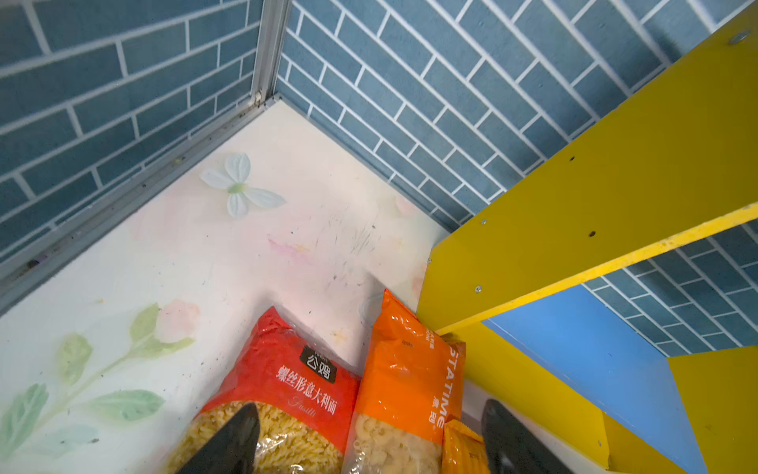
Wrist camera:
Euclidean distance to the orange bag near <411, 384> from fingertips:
24.9 cm
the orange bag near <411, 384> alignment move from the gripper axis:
right 5.5 cm and down 18.1 cm
